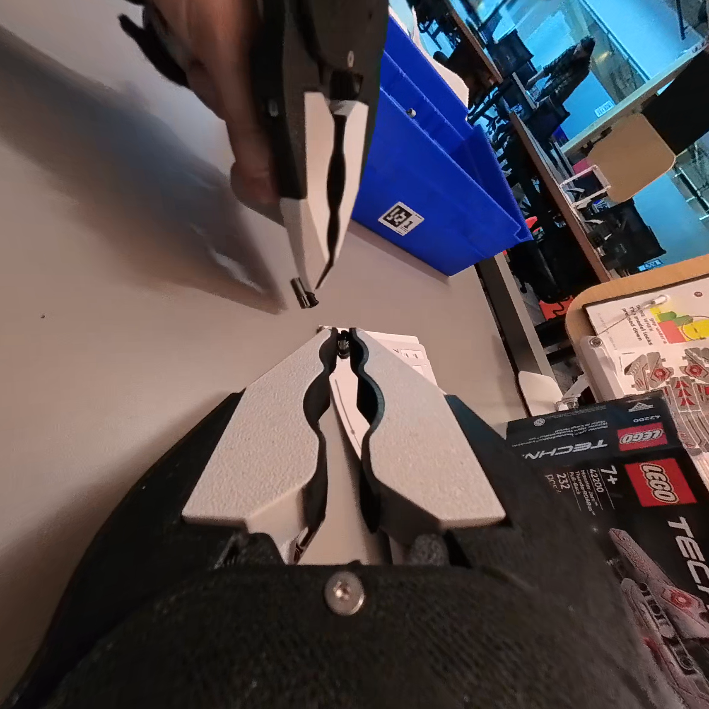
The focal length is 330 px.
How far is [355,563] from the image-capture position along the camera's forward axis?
0.626ft

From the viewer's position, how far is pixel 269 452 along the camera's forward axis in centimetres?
7.6

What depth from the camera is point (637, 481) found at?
0.833 feet

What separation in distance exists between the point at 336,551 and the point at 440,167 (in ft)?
0.985

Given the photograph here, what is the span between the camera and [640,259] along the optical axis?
6.898 feet

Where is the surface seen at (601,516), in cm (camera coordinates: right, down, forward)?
(19.0, 12.7, 26.4)

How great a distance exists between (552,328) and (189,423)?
874mm

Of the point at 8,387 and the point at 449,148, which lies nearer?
the point at 8,387

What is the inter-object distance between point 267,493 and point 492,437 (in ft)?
0.177

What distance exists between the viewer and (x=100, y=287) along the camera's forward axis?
0.156m

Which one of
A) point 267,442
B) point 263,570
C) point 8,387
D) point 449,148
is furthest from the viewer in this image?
point 449,148

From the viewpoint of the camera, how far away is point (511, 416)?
409 mm

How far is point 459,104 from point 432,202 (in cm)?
22.1

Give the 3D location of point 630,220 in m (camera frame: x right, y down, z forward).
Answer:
(1.543, -0.746, 1.959)

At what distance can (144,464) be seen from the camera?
0.456 ft

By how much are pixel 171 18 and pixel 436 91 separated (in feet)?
1.292

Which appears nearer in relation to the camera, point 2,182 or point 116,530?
point 116,530

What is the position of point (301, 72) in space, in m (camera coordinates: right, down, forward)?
(-0.021, -0.110, 0.132)

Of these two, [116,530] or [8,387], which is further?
[8,387]

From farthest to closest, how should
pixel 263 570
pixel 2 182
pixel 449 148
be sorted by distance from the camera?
pixel 449 148 > pixel 2 182 > pixel 263 570

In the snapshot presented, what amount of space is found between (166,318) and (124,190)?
0.265 ft

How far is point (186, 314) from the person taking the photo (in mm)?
180

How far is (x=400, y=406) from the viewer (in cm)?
9.0
